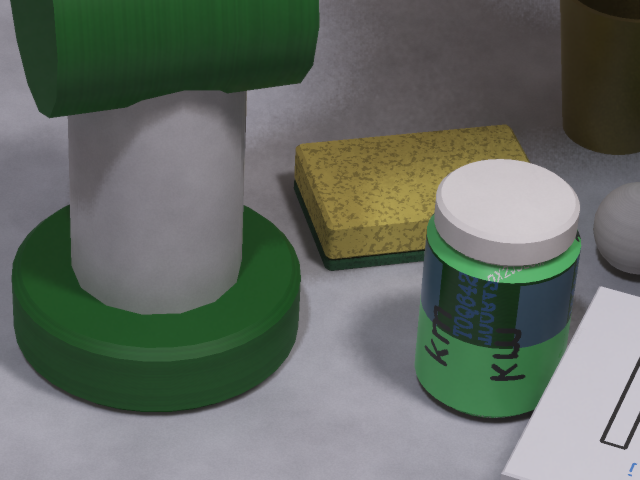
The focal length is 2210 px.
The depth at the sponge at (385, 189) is 1.031 m.
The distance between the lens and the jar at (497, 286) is 0.894 m.
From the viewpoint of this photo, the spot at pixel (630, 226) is 1.003 m away.
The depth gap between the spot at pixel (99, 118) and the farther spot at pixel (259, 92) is 0.259 m.
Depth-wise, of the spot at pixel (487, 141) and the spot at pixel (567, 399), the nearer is the spot at pixel (567, 399).
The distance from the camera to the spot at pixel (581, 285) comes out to 1.021 m.
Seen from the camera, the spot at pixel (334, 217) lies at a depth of 1.011 m.
